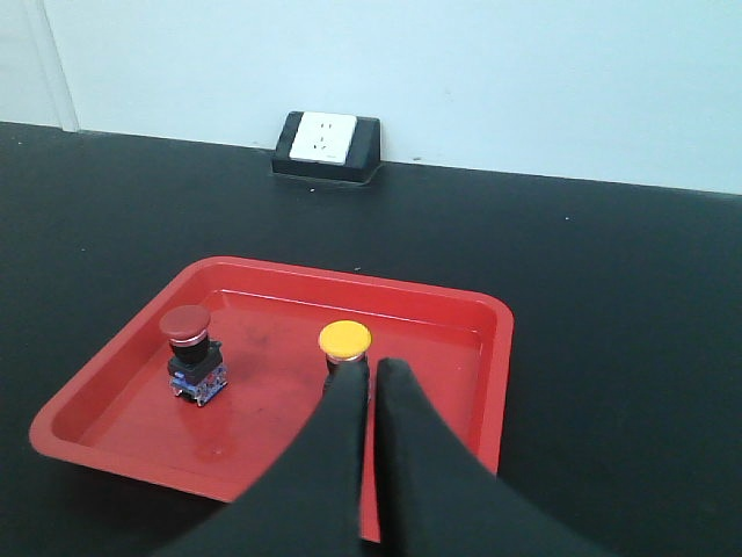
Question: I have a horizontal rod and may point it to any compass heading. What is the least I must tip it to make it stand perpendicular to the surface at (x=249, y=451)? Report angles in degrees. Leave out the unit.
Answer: 88

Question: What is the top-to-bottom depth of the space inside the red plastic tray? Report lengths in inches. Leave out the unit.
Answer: 1

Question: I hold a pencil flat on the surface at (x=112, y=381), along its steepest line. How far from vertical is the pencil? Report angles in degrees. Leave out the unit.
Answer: 17

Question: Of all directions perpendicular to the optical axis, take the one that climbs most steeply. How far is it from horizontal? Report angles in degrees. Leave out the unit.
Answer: 56

